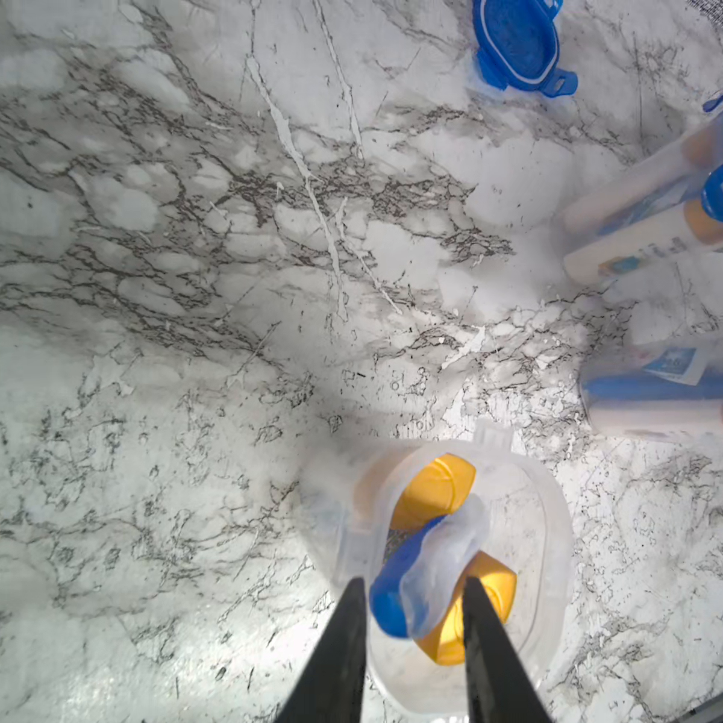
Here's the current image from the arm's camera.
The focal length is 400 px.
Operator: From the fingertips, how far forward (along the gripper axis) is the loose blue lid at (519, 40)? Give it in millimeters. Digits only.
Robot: 341
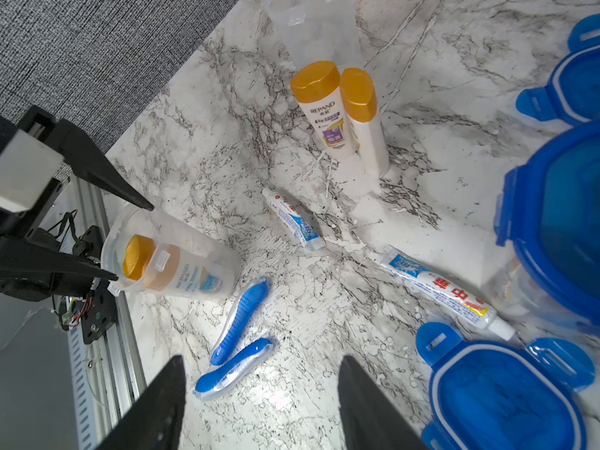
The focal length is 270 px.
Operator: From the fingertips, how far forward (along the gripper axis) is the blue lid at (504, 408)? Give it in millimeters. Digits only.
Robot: 61
